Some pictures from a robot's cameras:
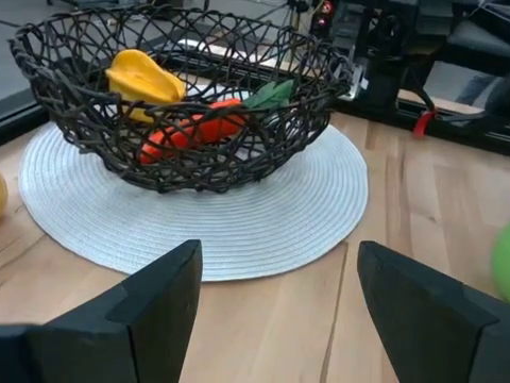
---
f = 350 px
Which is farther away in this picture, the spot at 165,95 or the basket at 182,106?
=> Farther: the spot at 165,95
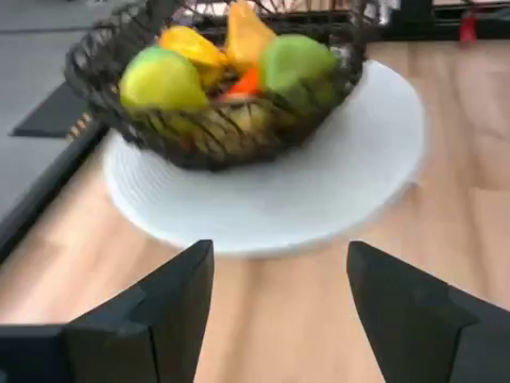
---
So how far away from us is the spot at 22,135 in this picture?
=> Close to 2022 millimetres.
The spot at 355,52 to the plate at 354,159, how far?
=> Straight line: 99 millimetres.
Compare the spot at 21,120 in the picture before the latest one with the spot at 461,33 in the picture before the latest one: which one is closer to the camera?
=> That's the spot at 21,120 in the picture before the latest one.
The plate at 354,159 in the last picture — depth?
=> About 340 millimetres from the camera.
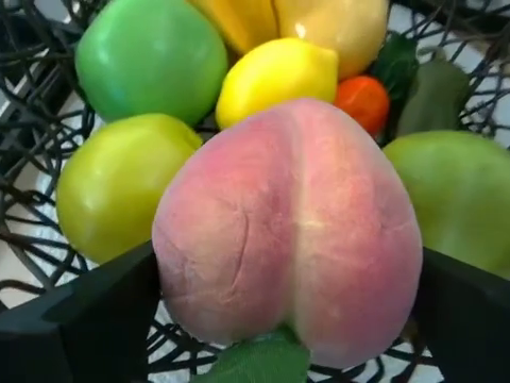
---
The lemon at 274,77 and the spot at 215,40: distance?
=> I get 42 millimetres.
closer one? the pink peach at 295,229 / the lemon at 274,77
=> Closer: the pink peach
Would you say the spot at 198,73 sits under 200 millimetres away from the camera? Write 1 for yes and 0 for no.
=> 1
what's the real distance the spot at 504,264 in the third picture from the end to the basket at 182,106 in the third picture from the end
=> About 268 millimetres, straight-line.
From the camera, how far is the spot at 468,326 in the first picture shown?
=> 61 millimetres, roughly.
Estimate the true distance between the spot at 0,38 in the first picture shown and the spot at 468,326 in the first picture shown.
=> It's about 3771 millimetres.
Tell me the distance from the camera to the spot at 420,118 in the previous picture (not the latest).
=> Looks like 367 millimetres.
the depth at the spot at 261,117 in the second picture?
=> The depth is 269 millimetres.
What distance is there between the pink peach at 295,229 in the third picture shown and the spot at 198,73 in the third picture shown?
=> Around 117 millimetres.
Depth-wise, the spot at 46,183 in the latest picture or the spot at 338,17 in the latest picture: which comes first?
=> The spot at 338,17 in the latest picture is the nearer one.
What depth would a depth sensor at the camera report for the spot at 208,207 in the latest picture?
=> It's about 82 millimetres away.
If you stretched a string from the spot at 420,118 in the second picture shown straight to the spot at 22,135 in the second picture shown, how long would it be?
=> 2291 millimetres or so.
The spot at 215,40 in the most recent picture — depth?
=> It's roughly 179 millimetres from the lens.
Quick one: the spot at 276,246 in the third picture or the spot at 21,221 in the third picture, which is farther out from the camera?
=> Farther: the spot at 21,221 in the third picture
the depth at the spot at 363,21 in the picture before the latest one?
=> Its depth is about 320 millimetres.
